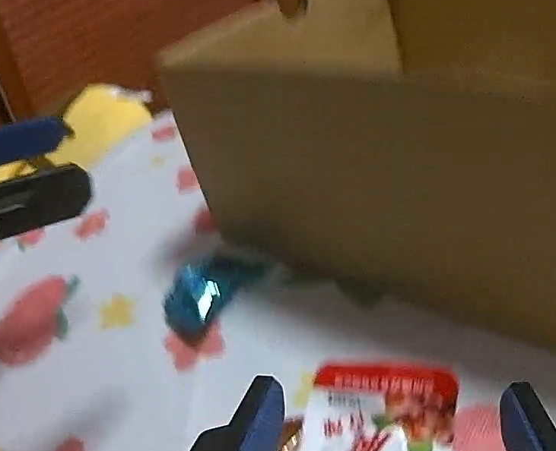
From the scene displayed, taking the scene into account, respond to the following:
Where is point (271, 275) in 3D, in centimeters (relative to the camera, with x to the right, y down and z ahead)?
(-0.4, 2.8, 26.5)

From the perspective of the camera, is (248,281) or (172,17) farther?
(172,17)

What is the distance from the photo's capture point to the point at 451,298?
0.651 feet

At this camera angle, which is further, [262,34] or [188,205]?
[188,205]

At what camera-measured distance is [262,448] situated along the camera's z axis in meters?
0.099

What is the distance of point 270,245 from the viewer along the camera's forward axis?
0.882ft

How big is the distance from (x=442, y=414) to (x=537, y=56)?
28.9 cm

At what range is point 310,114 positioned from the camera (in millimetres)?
179

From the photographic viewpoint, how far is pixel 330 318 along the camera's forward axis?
0.230m

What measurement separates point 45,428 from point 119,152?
0.301m

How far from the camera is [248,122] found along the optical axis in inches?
8.14

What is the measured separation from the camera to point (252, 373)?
0.216m

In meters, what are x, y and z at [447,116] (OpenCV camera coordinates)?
(0.053, -0.036, 0.140)

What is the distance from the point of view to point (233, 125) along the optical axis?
0.705 ft

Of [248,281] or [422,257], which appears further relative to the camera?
[248,281]

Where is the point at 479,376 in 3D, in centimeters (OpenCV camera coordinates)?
(8.6, 6.6, 18.1)

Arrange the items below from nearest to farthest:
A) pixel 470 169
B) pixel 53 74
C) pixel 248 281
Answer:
1. pixel 470 169
2. pixel 248 281
3. pixel 53 74

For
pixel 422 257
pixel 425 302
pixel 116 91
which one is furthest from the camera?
pixel 116 91

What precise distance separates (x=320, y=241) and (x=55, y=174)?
0.134 metres

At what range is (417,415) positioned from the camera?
6.29 inches

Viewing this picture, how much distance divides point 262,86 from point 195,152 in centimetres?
8.0

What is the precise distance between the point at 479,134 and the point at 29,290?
0.323 m

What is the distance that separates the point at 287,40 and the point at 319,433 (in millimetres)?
234
